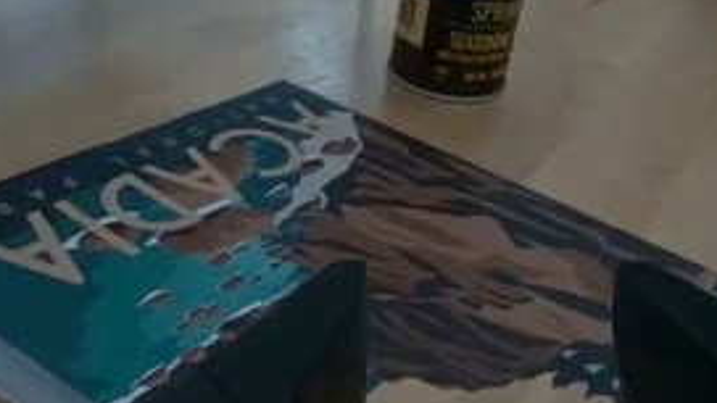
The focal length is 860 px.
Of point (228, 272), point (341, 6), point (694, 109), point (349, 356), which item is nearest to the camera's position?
point (349, 356)

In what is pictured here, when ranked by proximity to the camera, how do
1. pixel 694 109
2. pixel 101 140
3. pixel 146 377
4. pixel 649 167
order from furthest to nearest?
1. pixel 694 109
2. pixel 649 167
3. pixel 101 140
4. pixel 146 377

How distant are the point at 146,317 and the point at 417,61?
169mm

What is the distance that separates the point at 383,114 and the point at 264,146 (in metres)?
0.062

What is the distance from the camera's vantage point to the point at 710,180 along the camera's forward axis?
12.09 inches

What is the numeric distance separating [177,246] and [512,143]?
140 mm

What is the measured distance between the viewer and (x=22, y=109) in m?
0.288

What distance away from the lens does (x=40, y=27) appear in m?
0.340

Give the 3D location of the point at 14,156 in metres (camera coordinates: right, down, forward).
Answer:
(-0.104, -0.014, 0.265)

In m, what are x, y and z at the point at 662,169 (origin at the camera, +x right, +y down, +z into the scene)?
(0.113, -0.012, 0.308)

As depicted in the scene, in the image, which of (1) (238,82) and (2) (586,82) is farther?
(2) (586,82)

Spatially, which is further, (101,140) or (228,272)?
(101,140)

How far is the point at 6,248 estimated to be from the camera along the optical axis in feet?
0.676

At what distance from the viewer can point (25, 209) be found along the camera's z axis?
0.220 metres

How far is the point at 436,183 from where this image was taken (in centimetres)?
27.1

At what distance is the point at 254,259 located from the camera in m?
0.222

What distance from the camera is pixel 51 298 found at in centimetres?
19.5

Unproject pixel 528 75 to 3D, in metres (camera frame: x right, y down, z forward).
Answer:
(0.073, -0.055, 0.362)

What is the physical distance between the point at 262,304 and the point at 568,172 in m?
0.138

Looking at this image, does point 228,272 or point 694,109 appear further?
point 694,109

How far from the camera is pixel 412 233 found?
24.6cm

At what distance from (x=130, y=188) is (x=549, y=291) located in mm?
118

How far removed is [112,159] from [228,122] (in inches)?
1.77
